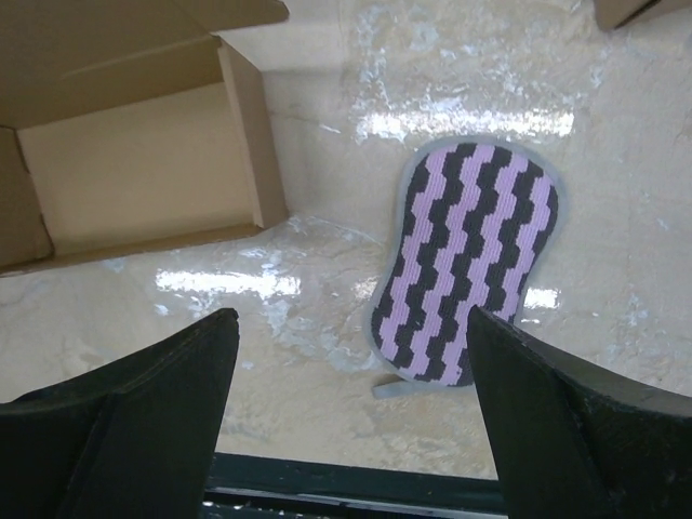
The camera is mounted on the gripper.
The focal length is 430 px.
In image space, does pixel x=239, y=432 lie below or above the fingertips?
below
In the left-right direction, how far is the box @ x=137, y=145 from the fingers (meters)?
0.139 to the left
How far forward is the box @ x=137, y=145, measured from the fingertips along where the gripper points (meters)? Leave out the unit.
0.152
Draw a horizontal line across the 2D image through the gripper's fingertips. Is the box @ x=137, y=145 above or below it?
above
